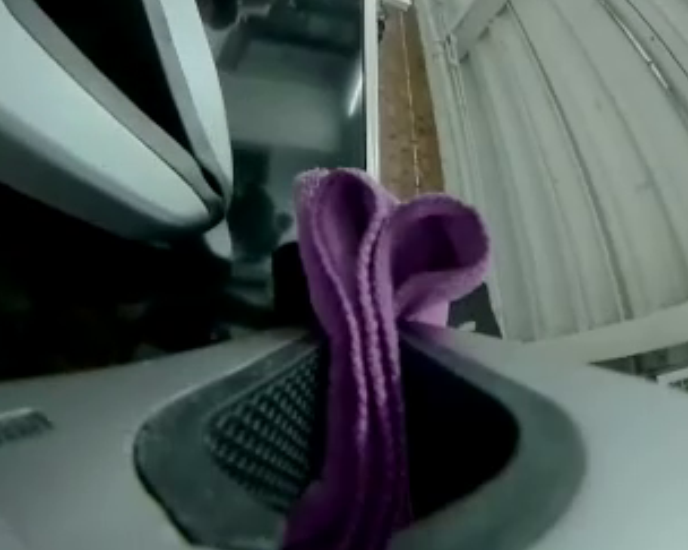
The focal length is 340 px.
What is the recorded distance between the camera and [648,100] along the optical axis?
0.86 metres

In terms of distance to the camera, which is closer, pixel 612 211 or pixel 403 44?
pixel 612 211

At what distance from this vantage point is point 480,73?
180.5 cm

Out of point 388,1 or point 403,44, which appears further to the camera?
point 403,44

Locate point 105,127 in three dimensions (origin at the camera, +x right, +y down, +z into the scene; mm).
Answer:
(-50, -27, 59)

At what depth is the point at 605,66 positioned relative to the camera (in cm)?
99.9

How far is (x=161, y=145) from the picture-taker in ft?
0.23

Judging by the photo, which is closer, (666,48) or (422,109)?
(666,48)

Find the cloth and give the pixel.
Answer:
(370, 379)

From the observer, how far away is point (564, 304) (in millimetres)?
1267

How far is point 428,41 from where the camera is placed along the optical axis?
5.754 ft

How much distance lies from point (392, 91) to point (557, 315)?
1338 mm

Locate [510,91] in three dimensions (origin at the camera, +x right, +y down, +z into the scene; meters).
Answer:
(0.927, -0.957, 1.556)

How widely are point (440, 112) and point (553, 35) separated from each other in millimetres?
726

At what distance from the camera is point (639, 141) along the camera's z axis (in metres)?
0.92

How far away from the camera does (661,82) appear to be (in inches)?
31.17

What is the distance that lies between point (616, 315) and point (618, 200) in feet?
1.37

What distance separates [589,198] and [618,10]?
0.82 meters
